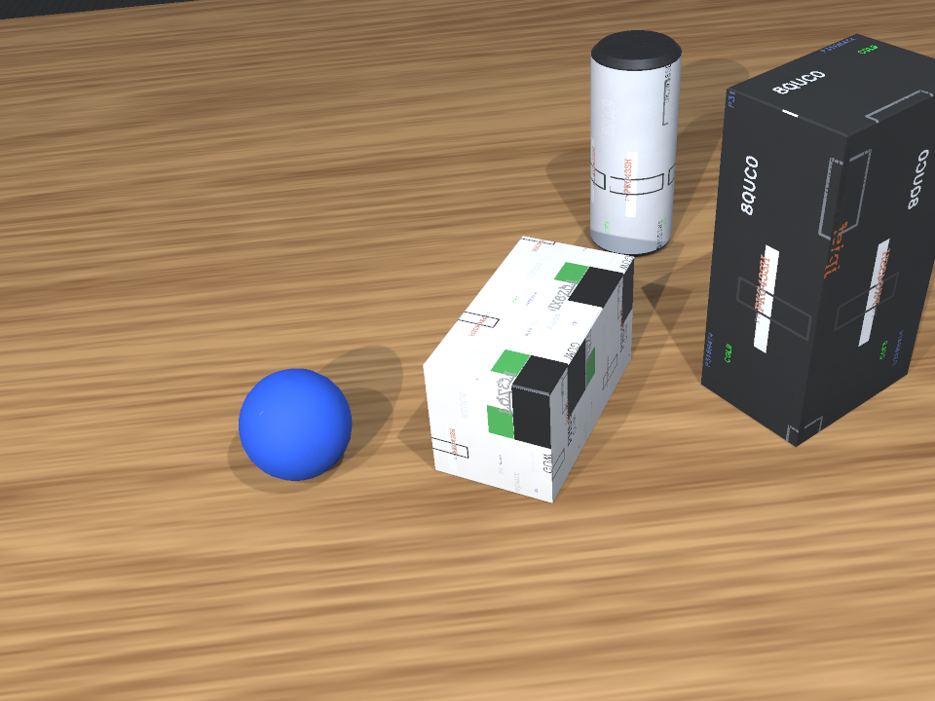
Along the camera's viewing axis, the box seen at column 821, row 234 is 18.4 in out.
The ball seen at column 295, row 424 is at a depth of 20.1 in.
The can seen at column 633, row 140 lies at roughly 25.0 in from the camera.
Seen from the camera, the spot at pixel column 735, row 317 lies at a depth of 21.2 in.
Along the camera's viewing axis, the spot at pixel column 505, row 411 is 19.6 in out.
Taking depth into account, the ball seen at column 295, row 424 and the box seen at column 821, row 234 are 10.1 in apart.
